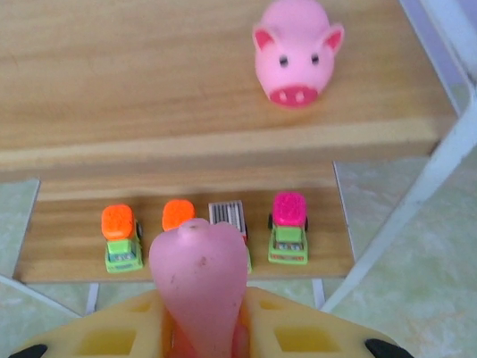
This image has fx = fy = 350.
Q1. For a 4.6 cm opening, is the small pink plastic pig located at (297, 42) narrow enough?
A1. yes

